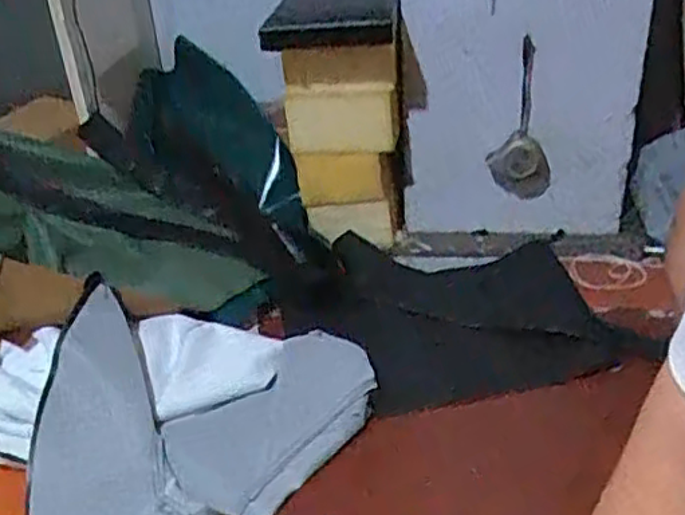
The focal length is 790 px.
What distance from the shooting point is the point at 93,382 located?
2.759 ft

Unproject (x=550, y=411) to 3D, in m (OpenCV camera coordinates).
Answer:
(0.235, 0.174, 0.888)

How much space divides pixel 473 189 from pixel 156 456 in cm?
60.5

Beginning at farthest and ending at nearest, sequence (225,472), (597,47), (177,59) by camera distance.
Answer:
(177,59) → (597,47) → (225,472)

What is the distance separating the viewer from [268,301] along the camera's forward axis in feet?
3.379

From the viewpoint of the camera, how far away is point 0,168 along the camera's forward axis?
1161mm

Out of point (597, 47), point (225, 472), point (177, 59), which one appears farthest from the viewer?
point (177, 59)

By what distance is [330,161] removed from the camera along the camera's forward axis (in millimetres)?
1110

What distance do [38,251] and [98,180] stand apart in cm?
13.3

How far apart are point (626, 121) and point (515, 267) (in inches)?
9.52

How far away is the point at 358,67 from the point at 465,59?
0.137 m

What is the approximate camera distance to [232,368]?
899mm

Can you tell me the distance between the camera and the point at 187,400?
86.3 centimetres

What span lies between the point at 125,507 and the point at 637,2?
32.65 inches

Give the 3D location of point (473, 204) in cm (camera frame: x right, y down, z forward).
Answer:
(19.2, -7.7, 116.2)

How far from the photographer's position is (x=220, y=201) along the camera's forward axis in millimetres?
1141

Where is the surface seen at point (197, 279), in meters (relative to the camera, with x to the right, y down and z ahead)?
(-0.197, 0.030, 1.064)

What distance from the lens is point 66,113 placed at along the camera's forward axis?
1.235 metres

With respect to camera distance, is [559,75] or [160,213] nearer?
[559,75]

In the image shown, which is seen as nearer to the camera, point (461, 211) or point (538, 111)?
point (538, 111)

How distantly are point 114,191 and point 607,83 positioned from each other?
69.0 cm

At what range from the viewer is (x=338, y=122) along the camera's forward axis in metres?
1.111

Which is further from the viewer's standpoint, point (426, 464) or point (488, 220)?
point (488, 220)
